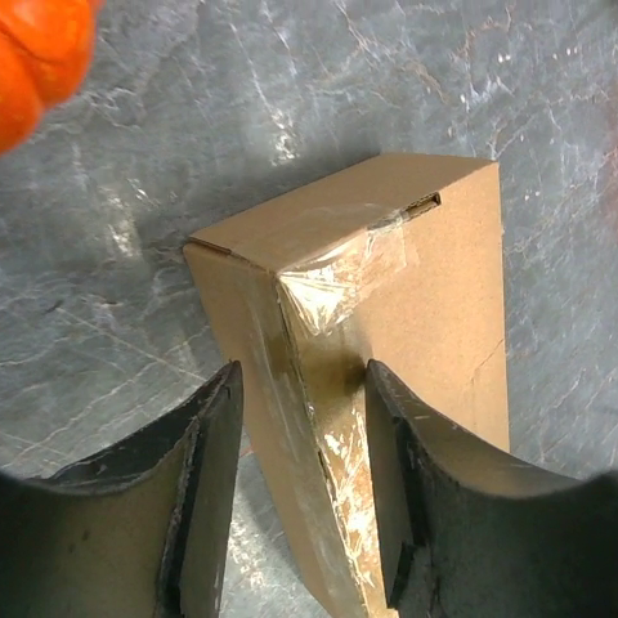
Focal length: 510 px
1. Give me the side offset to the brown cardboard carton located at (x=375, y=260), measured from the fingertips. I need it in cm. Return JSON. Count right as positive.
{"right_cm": 2.0}
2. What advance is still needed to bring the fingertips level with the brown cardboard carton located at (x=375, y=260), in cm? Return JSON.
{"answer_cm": 1.6}
